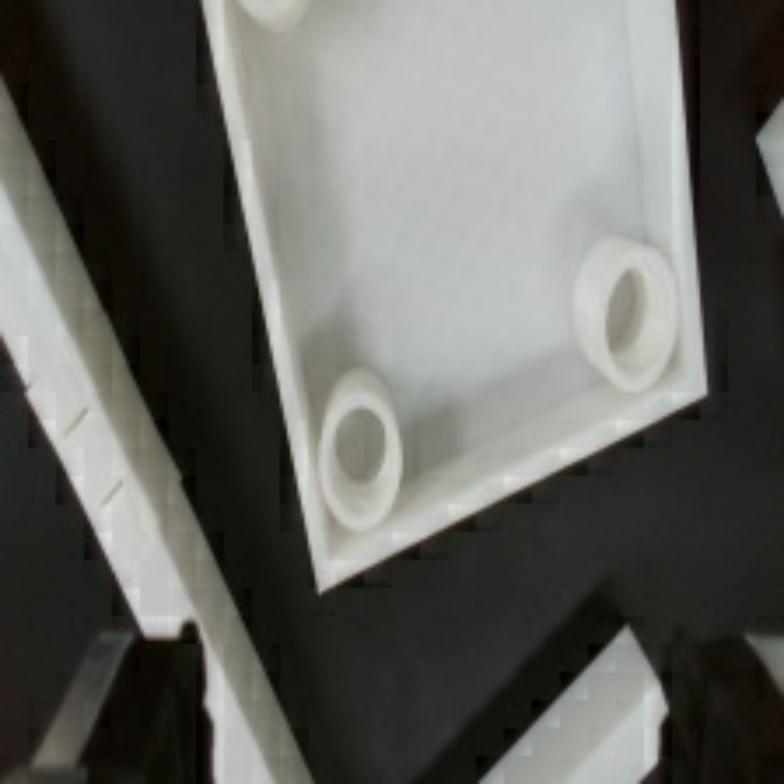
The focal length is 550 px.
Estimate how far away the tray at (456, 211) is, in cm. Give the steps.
True span ~ 16.7 cm
Edge pixels: (259, 296), (692, 211)
Span in pixels = sqrt((692 - 259)**2 + (296 - 211)**2) = 441 px
Depth = focal length * true span / span in pixels = 550 * 16.7 / 441 = 20.8 cm
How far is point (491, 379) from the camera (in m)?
0.242
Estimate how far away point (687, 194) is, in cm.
21.5
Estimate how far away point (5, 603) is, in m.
0.240
